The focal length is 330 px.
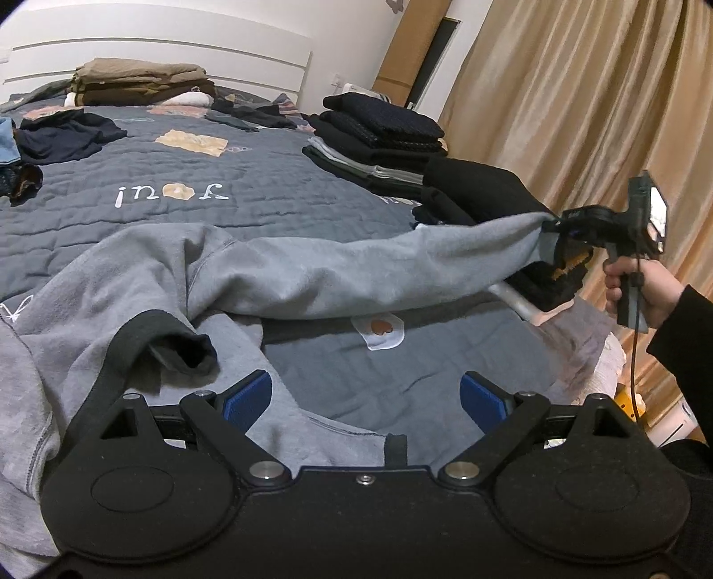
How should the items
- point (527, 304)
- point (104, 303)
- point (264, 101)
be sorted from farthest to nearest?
point (264, 101)
point (527, 304)
point (104, 303)

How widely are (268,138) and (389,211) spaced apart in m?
0.575

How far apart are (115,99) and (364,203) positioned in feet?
3.795

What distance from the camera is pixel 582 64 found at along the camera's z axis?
3.392 ft

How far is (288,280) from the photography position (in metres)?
0.291

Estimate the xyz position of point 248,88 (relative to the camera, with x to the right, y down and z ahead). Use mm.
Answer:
(-647, -1128, 1493)

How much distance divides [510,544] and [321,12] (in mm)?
2233

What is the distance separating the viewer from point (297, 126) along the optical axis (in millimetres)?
1384

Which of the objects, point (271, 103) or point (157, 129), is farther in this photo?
point (271, 103)

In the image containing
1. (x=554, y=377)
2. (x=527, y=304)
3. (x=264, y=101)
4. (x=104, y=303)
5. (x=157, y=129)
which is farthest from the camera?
(x=264, y=101)

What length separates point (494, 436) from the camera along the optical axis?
0.071 m

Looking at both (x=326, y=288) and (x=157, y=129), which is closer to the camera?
(x=326, y=288)

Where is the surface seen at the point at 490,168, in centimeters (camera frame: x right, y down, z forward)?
(26.7, -27.1, 64.7)

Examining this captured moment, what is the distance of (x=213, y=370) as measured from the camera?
0.204 meters

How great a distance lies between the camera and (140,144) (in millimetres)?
605

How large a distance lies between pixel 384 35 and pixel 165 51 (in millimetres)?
1430

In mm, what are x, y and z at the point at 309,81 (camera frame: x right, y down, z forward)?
(-353, -1304, 1728)

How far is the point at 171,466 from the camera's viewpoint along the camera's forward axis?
0.052 metres

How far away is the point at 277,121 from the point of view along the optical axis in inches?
47.92

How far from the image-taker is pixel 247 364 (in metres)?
0.208

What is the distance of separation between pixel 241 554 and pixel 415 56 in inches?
88.75

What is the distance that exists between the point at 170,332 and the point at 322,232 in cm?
36.4

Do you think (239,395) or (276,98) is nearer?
(239,395)
